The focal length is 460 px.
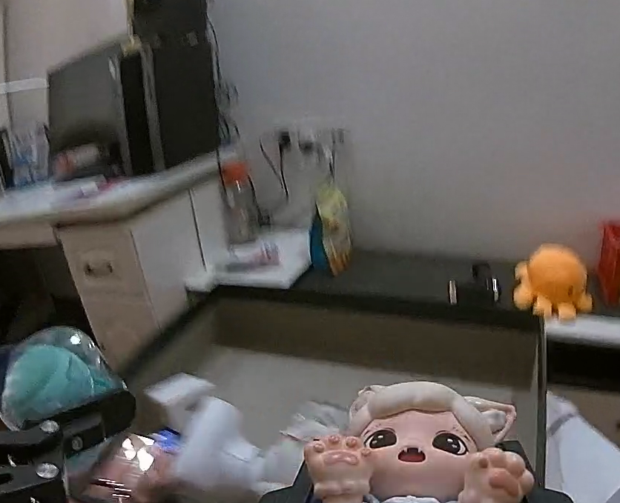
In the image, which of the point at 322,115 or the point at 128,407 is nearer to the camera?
the point at 128,407

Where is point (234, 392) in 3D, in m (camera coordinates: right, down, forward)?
(-0.060, 0.104, 0.335)

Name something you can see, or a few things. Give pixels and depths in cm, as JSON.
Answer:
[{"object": "doll", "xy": [414, 498], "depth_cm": 8.3}]

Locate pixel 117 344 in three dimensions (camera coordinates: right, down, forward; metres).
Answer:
(-0.564, 0.239, 1.220)

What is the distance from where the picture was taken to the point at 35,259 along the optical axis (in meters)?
2.239

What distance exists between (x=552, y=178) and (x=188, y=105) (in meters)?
1.022

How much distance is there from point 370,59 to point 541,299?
30.87 inches

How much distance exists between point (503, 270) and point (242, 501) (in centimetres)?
108.2

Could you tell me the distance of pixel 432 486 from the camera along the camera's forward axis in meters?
0.085

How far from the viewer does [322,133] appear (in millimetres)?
1318

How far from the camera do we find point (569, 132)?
1036mm

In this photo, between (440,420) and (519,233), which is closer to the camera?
(440,420)

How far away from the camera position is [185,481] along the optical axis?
211 mm

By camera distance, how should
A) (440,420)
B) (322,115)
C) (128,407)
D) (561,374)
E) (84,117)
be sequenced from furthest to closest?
(84,117) → (322,115) → (561,374) → (128,407) → (440,420)

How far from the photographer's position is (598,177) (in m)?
1.038

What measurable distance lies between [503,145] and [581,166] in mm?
218

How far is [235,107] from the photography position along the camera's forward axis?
1405mm

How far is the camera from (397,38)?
114.1 centimetres
